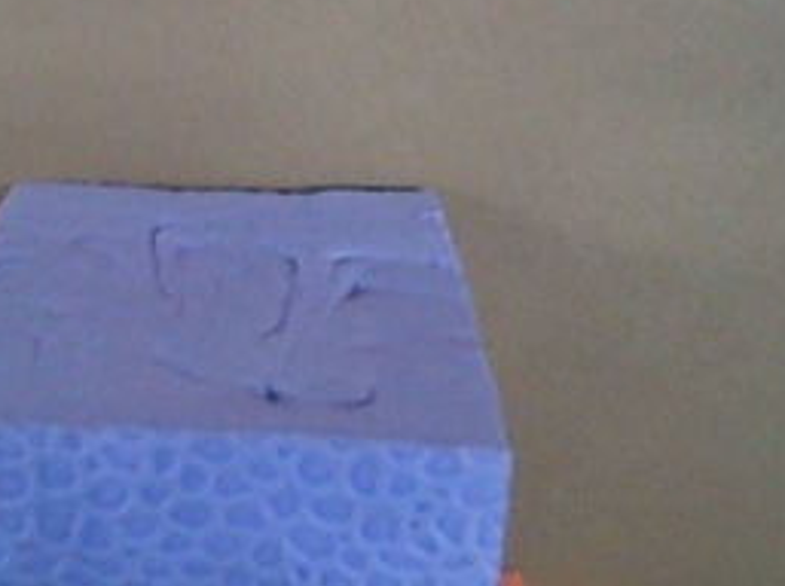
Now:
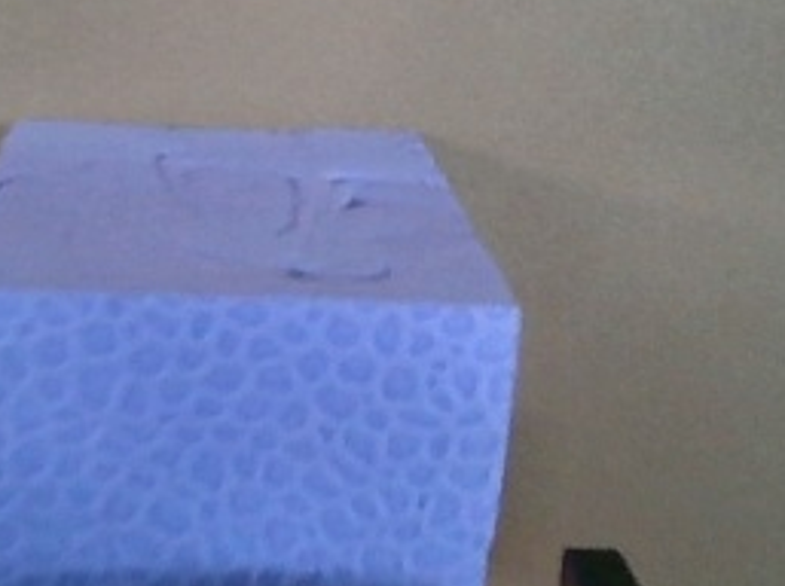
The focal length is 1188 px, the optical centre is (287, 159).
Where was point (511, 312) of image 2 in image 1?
moved
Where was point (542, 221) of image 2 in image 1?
[722, 332]
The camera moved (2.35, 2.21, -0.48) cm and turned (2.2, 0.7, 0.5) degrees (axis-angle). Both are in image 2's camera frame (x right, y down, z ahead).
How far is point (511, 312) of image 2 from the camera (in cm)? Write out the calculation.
Match in image 1: it moved, so can't triangulate
Depth ≈ 11.6 cm
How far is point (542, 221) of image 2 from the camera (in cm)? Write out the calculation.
Match in image 1: (722, 332)
Lens distortion: small
Corrected for the turn = (722, 332) rotated by (-2.2, -0.7, -0.5) degrees = (710, 374)
Disparity in x = 710 - 542 = 168 px
Pixels from centre = 710 - 287 = 423 px
Depth = (focal length * move right - pixels from centre * move ahead) / disparity = (1188 * 2.35 - 423 * (-0.48)) / 168 = (2791.8 - (-203.04)) / 168 = 2994.84 / 168 = 17.8 cm
